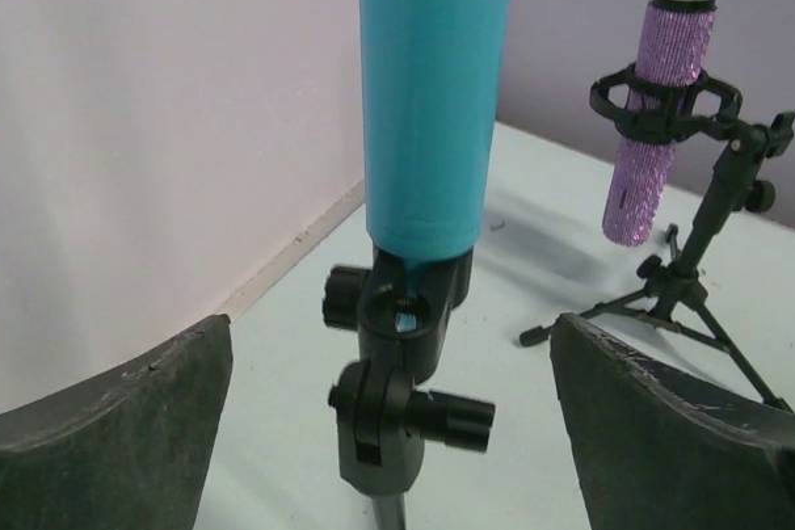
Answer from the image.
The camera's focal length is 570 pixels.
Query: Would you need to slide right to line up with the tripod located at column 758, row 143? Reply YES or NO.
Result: YES.
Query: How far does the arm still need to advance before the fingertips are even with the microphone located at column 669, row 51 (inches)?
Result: About 9.7 inches along the axis.
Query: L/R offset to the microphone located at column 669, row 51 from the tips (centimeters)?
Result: Around 17.5 centimeters right.
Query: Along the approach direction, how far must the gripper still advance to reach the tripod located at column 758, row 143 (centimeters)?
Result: Around 17.5 centimeters to go.
